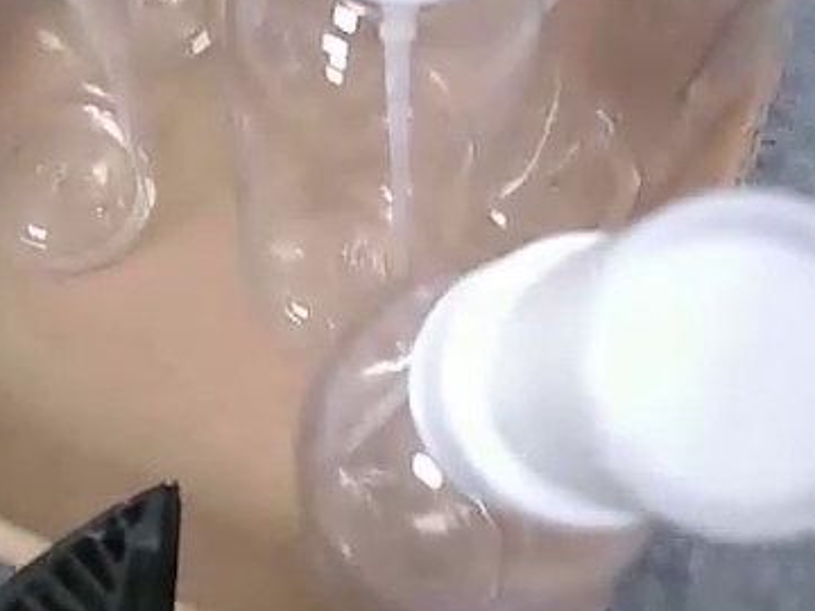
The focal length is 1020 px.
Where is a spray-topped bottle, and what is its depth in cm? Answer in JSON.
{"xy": [383, 7], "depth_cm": 12.5}
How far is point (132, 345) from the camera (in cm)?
21.4
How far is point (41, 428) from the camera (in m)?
0.21
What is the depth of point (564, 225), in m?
0.22
